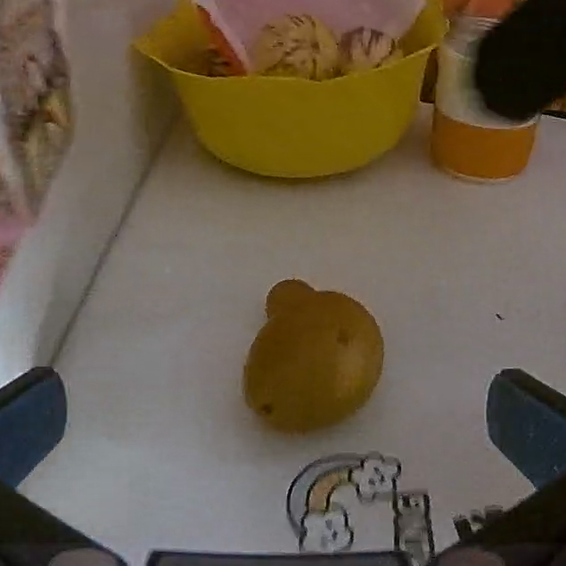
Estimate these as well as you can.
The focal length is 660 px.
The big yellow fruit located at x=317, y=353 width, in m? 0.053 m
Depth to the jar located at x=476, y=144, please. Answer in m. 0.450 m
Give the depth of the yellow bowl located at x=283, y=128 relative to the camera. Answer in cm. 41.1 cm
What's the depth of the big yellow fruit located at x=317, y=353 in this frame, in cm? 25.3 cm
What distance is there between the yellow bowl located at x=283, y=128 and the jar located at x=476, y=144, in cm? 14.3 cm
